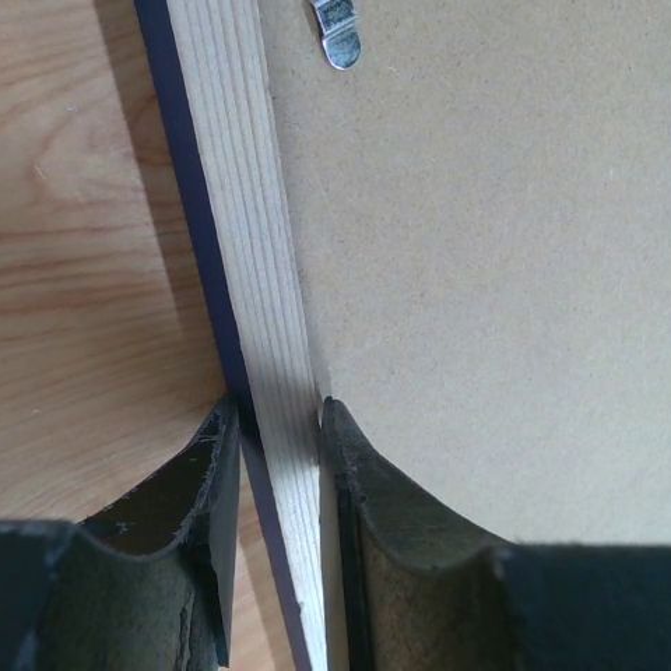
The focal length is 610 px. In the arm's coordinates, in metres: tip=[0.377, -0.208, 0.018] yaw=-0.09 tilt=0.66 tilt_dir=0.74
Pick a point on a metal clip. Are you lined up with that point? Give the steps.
Metal clip: pixel (340, 55)
Spot straight below the gripper: (282, 412)
Offset right in the image ≈ 0.013 m
Offset up in the image ≈ 0.080 m
Image right, in the arm's axes = (cos(yaw), sin(yaw)) = (cos(-0.09), sin(-0.09)) = (0.996, -0.090)
Image up, in the arm's axes = (-sin(yaw), cos(yaw)) = (0.090, 0.996)
Move = offset right × image right + offset up × image up = 0.013 × (0.996, -0.090) + 0.080 × (0.090, 0.996) = (0.020, 0.079) m
Goal = tip + move = (0.377, -0.208) + (0.020, 0.079) = (0.397, -0.129) m
Distance to move = √(0.020² + 0.079²) = 0.081 m
Lined up (within 0.02 m)? 0.081 ≥ 0.02, so no
